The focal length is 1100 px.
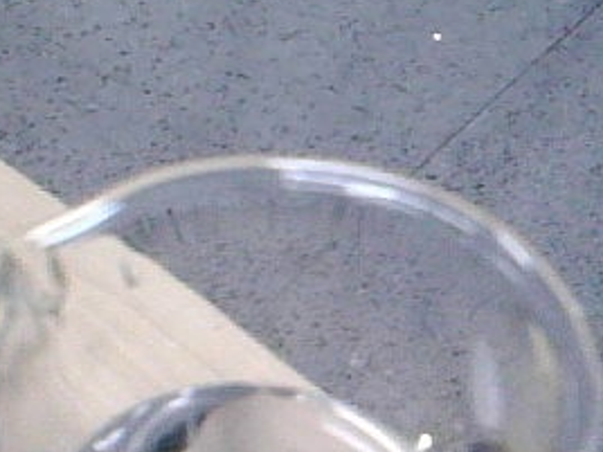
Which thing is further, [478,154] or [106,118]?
[478,154]

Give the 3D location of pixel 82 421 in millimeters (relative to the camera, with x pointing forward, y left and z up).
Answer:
(118, 24, -21)

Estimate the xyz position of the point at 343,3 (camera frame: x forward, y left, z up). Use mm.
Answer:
(441, -17, 89)

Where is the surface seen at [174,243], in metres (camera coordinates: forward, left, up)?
(0.104, 0.012, -0.002)

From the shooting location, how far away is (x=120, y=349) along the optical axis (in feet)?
0.374

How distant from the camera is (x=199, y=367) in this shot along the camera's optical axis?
0.126 meters

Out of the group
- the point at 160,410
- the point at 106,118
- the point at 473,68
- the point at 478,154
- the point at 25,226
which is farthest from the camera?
the point at 473,68

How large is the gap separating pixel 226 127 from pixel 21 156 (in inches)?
2.75

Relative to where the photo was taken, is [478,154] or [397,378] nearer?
[397,378]

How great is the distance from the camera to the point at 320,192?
10.0cm

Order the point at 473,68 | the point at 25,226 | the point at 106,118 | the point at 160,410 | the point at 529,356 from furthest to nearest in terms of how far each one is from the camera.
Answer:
the point at 473,68
the point at 106,118
the point at 25,226
the point at 160,410
the point at 529,356

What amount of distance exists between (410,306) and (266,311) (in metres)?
0.015

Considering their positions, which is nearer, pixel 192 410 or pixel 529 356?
pixel 529 356

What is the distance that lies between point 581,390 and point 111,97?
289 millimetres

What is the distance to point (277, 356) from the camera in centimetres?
15.4

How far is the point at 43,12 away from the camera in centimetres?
39.6

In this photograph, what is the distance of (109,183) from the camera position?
13.32 inches

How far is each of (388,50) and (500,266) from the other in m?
0.334

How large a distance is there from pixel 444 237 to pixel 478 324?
0.013 m

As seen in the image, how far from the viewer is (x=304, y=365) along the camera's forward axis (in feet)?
0.482

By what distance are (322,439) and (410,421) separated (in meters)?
0.012

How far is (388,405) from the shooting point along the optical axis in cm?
13.1

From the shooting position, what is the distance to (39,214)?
0.289 metres
